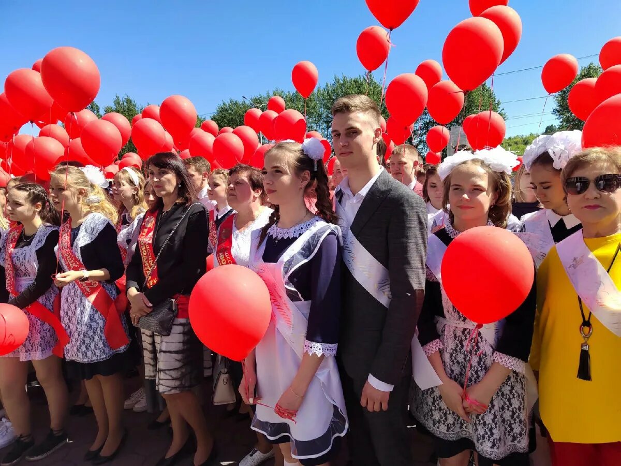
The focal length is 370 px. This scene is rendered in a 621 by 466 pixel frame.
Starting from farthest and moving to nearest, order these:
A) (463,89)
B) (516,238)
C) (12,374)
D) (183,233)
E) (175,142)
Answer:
(175,142), (463,89), (12,374), (183,233), (516,238)

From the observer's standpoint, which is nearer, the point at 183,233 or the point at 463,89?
the point at 183,233

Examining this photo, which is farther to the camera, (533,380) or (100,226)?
(100,226)

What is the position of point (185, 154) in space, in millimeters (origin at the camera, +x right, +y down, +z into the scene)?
(-2445, -1538, 7129)

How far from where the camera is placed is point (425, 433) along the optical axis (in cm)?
178

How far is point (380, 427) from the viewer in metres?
1.56

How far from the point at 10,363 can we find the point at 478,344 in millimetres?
3355

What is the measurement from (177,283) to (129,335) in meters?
0.87

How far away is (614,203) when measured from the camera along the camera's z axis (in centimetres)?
133

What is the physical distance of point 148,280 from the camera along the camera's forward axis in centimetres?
245

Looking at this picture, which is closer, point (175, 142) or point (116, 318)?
point (116, 318)

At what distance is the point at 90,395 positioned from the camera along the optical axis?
2727mm

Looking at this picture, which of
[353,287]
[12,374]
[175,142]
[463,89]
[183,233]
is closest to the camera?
[353,287]

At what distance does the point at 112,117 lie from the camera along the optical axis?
5676 millimetres

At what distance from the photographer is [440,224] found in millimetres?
2555

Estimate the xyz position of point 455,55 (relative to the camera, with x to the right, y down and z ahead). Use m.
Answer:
(1.31, -1.60, 3.29)

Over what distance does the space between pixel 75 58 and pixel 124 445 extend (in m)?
2.97

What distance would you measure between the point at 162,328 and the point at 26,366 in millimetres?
1557

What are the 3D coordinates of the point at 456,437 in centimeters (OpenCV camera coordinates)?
(66, 93, 166)

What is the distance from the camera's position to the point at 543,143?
76.6 inches

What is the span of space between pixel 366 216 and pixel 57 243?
2420 millimetres

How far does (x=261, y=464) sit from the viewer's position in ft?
8.43

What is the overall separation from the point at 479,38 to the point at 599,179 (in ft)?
7.76
